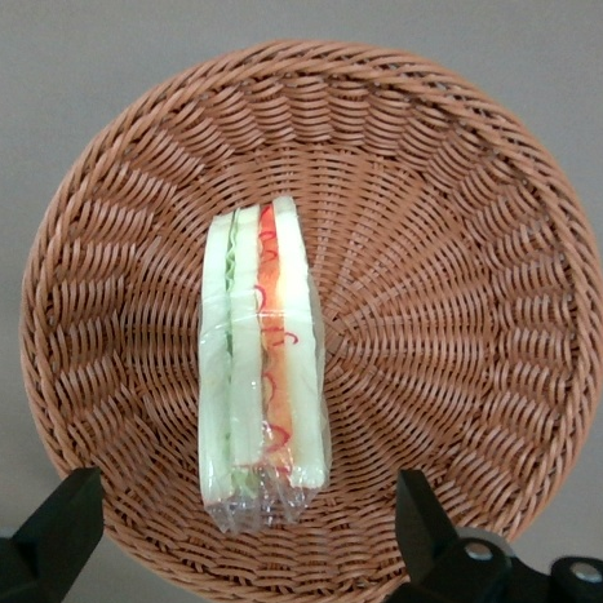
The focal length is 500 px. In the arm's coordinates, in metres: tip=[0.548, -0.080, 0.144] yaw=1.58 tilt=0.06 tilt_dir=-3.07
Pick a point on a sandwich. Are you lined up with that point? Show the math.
Sandwich: at (261, 357)
Going straight down, the gripper lands at: (256, 454)
Error right in the picture ≈ 0.001 m
Error up in the picture ≈ 0.032 m
Picture right, in the arm's axes = (cos(yaw), sin(yaw)) = (cos(1.58), sin(1.58)) = (-0.009, 1.000)
Picture up, in the arm's axes = (-sin(yaw), cos(yaw)) = (-1.000, -0.009)
Move = error right · picture right + error up · picture up = 0.001 · (-0.009, 1.000) + 0.032 · (-1.000, -0.009) = (-0.032, 0.001) m
Target = tip + move = (0.548, -0.080) + (-0.032, 0.001) = (0.516, -0.079) m
Length of the move = √((-0.032)² + 0.001²) = 0.032 m
Lined up (within 0.02 m)? 0.032 ≥ 0.02, so no
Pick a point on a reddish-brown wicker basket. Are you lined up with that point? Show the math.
Reddish-brown wicker basket: at (455, 257)
Going straight down, the gripper lands at: (256, 454)
Error right in the picture ≈ 0.107 m
Error up in the picture ≈ 0.071 m
Picture right, in the arm's axes = (cos(yaw), sin(yaw)) = (cos(1.58), sin(1.58)) = (-0.009, 1.000)
Picture up, in the arm's axes = (-sin(yaw), cos(yaw)) = (-1.000, -0.009)
Move = error right · picture right + error up · picture up = 0.107 · (-0.009, 1.000) + 0.071 · (-1.000, -0.009) = (-0.072, 0.106) m
Target = tip + move = (0.548, -0.080) + (-0.072, 0.106) = (0.476, 0.026) m
Length of the move = √((-0.072)² + 0.106²) = 0.128 m
Lined up (within 0.02 m)? 0.128 ≥ 0.02, so no
